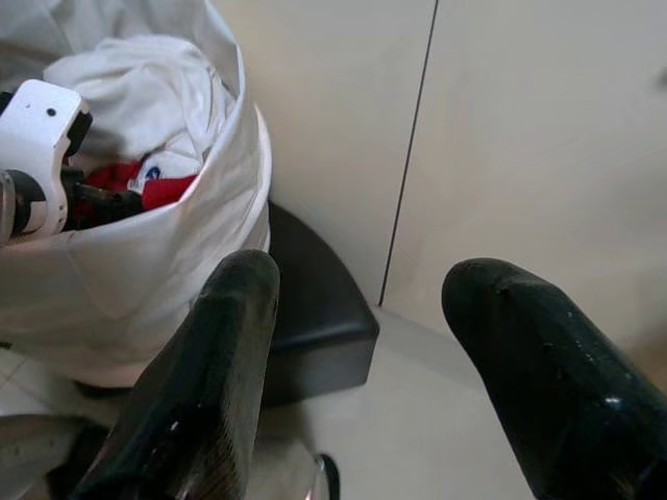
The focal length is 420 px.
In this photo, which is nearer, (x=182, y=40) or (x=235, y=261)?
(x=235, y=261)

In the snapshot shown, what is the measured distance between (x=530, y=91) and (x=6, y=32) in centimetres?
51.5

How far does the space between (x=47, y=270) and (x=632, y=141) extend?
1.523 feet

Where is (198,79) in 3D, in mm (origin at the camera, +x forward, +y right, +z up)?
(412, -135, 167)

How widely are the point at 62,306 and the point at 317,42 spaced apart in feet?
1.073

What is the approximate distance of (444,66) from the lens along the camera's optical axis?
0.370m

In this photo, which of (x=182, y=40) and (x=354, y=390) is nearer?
(x=182, y=40)

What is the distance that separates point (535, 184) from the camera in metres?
0.424

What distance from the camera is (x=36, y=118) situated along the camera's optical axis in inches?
11.42

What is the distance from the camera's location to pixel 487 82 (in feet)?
1.193

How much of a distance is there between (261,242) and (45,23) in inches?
12.84

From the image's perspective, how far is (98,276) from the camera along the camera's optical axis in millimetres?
309

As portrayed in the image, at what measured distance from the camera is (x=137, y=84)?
0.392m

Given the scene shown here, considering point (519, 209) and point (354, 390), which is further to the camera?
point (354, 390)

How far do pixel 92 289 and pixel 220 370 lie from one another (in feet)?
1.009

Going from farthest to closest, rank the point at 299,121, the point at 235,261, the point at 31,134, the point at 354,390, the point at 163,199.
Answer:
the point at 354,390 > the point at 299,121 > the point at 163,199 > the point at 31,134 > the point at 235,261

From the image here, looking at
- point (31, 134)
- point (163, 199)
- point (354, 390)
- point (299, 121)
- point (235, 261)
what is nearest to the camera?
point (235, 261)

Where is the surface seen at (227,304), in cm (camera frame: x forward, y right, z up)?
(7.2, -1.8, -1.0)

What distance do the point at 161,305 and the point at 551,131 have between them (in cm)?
37.8

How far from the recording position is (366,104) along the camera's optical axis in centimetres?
44.7

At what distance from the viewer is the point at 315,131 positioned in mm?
515

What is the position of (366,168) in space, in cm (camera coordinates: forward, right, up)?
(52.4, 3.9, 10.0)

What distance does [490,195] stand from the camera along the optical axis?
0.464 m
